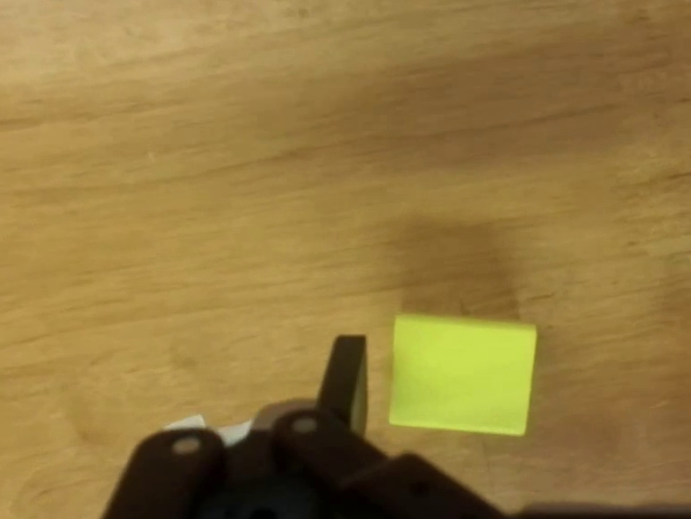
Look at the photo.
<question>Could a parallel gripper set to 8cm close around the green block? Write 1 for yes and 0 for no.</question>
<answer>1</answer>
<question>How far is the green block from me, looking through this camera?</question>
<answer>15.8cm.</answer>
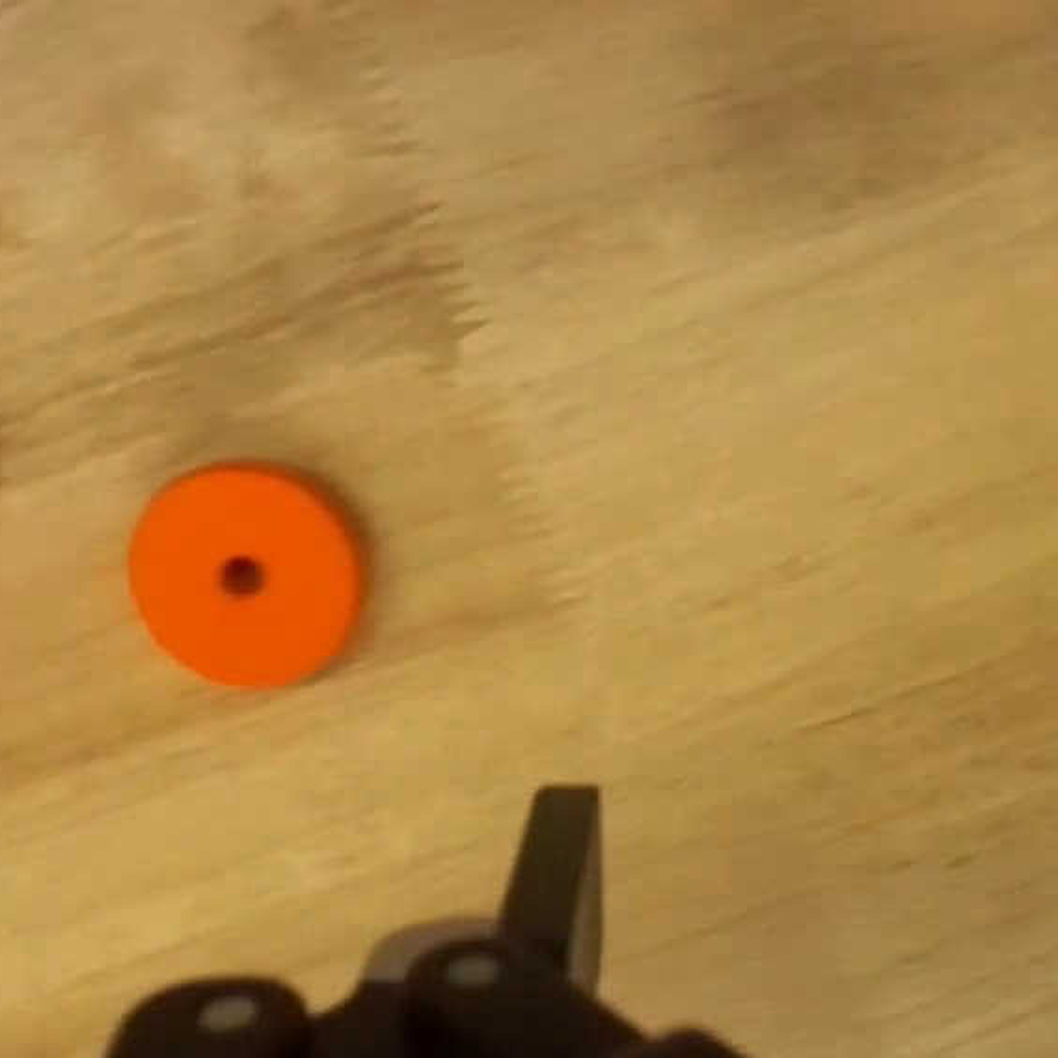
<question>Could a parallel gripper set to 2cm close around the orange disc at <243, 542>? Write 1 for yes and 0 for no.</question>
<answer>0</answer>
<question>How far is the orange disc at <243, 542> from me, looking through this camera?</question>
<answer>21.9cm.</answer>
